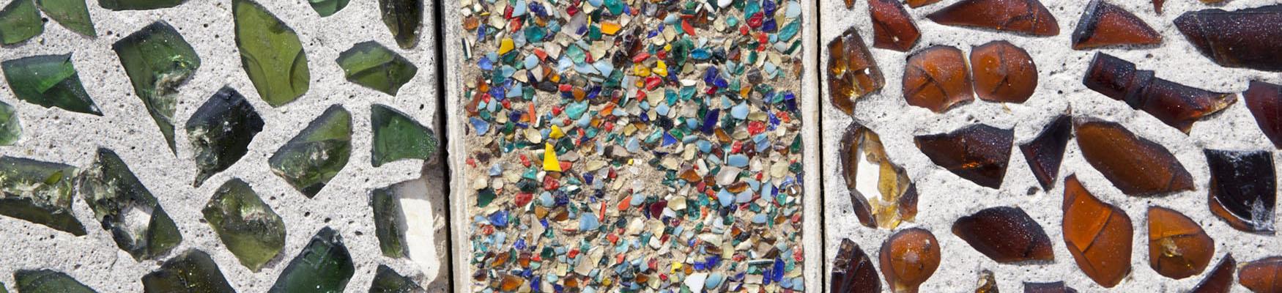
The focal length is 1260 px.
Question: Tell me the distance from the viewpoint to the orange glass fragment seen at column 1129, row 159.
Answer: Around 0.629 m.

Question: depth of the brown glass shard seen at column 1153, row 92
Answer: Around 0.626 m.

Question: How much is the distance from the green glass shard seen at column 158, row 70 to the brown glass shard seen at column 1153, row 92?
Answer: Around 0.500 m.

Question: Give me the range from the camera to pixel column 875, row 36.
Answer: Around 0.638 m.

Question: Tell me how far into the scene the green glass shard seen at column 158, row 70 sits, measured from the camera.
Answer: Around 0.637 m.

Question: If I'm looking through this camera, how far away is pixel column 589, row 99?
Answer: Around 0.639 m.

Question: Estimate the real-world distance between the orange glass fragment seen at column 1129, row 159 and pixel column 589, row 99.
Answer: Around 0.273 m.

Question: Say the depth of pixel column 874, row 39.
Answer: Around 0.638 m.

